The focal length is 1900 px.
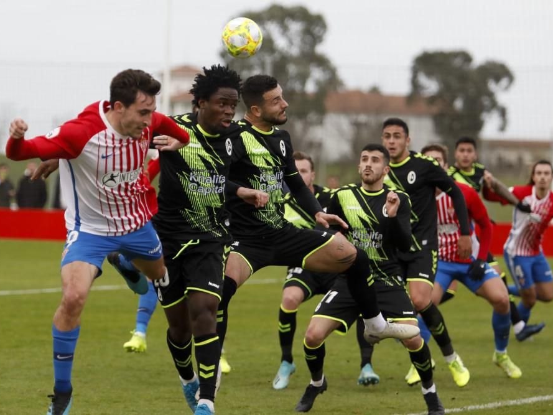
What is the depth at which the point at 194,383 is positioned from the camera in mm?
14639

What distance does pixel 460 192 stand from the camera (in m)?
18.2

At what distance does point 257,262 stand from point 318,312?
70 cm

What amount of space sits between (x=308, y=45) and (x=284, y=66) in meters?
6.94

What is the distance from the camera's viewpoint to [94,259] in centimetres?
1266

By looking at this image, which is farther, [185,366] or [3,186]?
[3,186]

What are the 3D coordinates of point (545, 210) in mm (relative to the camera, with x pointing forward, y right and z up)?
(24539, 3466, -40)

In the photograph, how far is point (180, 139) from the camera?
13.7 metres

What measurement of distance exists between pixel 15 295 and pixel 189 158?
632 inches

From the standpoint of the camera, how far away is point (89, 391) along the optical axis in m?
16.2

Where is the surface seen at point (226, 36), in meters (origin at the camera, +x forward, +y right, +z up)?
(17.37, -0.46, 1.56)

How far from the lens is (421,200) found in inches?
707

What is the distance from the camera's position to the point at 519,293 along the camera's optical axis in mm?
25022

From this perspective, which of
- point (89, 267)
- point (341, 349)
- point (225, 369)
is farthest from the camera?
point (341, 349)

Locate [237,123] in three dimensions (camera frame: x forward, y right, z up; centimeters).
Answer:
(1522, -31, 67)

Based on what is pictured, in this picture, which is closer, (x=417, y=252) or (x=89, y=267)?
(x=89, y=267)

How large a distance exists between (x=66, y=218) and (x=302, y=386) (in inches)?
195

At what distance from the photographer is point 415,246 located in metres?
17.3

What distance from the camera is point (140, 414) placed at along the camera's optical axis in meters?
14.5

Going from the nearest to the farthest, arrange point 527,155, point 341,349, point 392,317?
point 392,317
point 341,349
point 527,155

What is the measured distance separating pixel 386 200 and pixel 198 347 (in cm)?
317

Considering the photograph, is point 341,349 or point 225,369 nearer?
point 225,369

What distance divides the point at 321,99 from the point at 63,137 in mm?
40448
